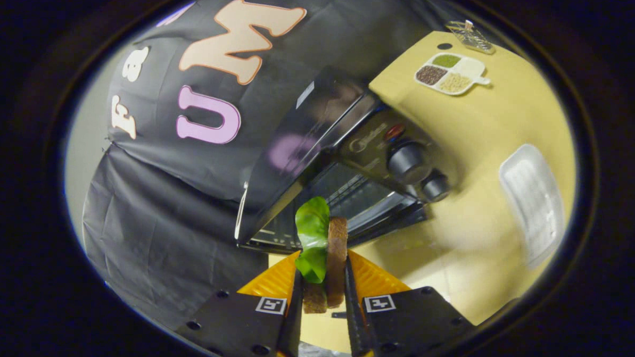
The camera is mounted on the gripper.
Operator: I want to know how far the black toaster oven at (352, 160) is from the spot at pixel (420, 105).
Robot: 278 millimetres
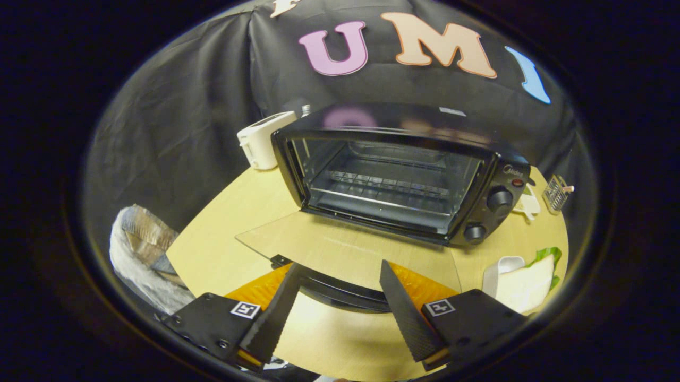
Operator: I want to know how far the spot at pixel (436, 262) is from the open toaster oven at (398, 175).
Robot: 225 millimetres
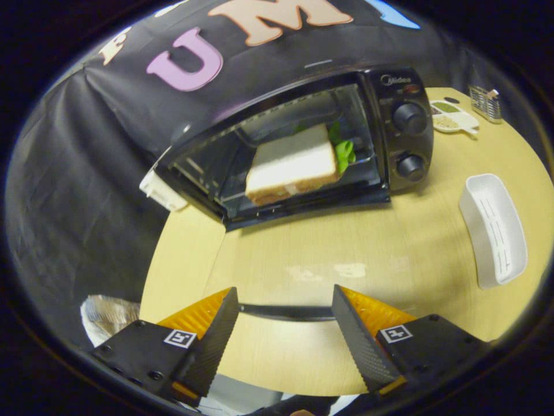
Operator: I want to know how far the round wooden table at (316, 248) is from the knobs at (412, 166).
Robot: 178 millimetres
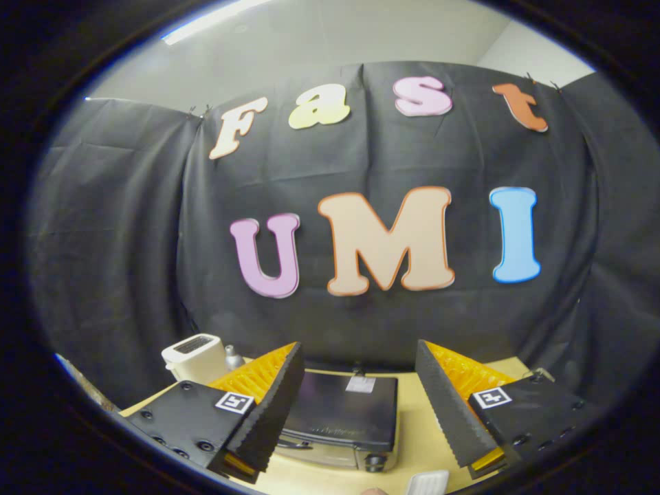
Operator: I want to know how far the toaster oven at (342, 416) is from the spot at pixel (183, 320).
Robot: 882 millimetres
